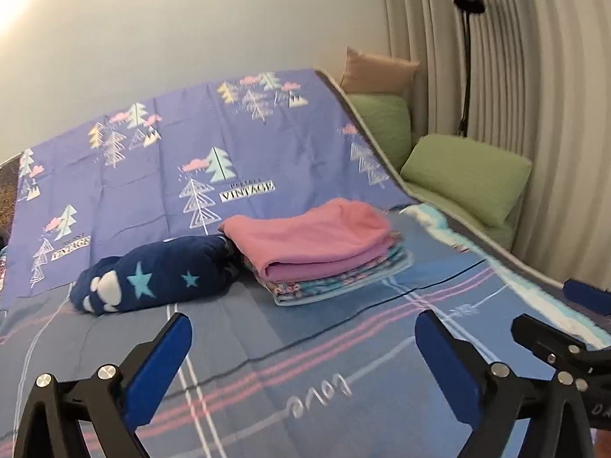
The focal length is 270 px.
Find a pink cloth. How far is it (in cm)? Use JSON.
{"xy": [339, 235], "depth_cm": 36.1}
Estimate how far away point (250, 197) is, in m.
0.76
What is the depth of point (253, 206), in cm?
74.5
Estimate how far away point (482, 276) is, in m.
0.42
